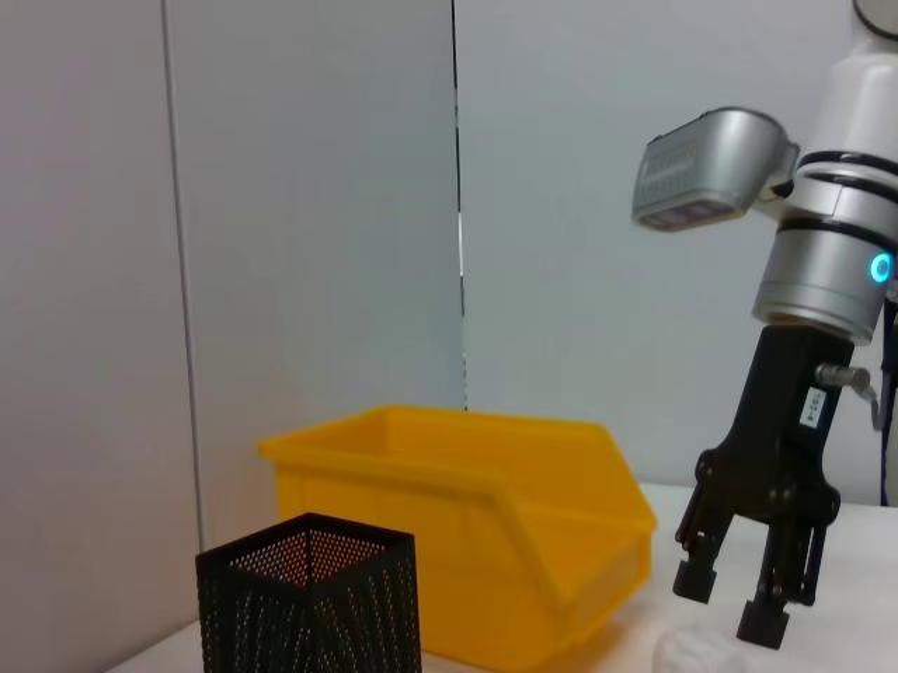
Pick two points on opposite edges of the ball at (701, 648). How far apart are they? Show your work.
Real span ≈ 3.9 cm
Endpoints: (655, 648), (735, 648)
Span in pixels = 735 - 655 = 80 px
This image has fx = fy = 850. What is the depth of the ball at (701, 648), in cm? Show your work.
Depth = focal length × real span / span in pixels = 850 × 3.9 / 80 = 41.4 cm
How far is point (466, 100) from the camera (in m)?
0.901
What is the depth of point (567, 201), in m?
0.872
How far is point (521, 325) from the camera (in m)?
0.910
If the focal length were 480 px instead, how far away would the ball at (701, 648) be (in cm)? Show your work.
Depth = focal length × real span / span in pixels = 480 × 3.9 / 80 = 23.4 cm
